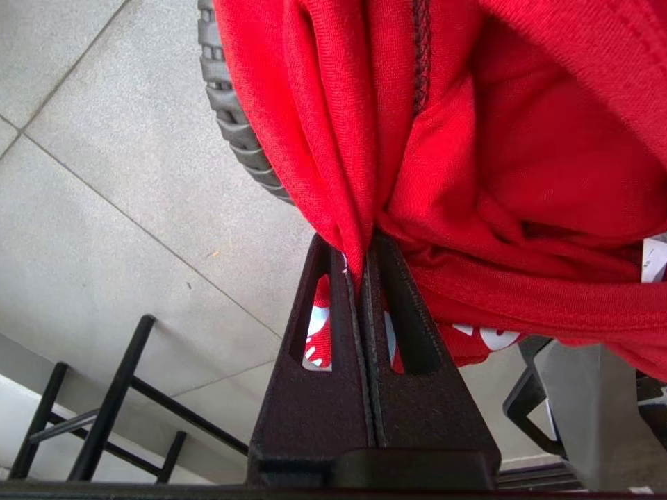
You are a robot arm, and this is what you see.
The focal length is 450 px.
1. Using depth, how far is the point at (210, 451) from the point at (149, 214)?
a) 0.945 m
b) 1.406 m
a) 0.945 m
2. Is the point at (207, 386) or the point at (149, 214) the nearer one?
a) the point at (207, 386)
b) the point at (149, 214)
b) the point at (149, 214)
3. Would the point at (210, 451) be more than 0.9 m from the camera in this shot?
a) No
b) Yes
b) Yes
4. Is the point at (34, 211) more distant from the camera than 1 m?
a) No
b) Yes
a) No
5. What's nearer the camera in this picture, the point at (206, 455) or the point at (186, 360)?
a) the point at (186, 360)
b) the point at (206, 455)
a) the point at (186, 360)
6. Depth reading at the point at (221, 166)?
a) 0.850 m
b) 0.603 m
c) 0.303 m
d) 0.428 m
b) 0.603 m
7. How far does the point at (207, 386) sit from the point at (221, 166)?
a) 0.956 m
b) 0.640 m
b) 0.640 m
8. I want to know how far the point at (206, 455) is from the point at (34, 211).
a) 2.938 m
b) 0.529 m
c) 1.659 m
d) 0.937 m
d) 0.937 m
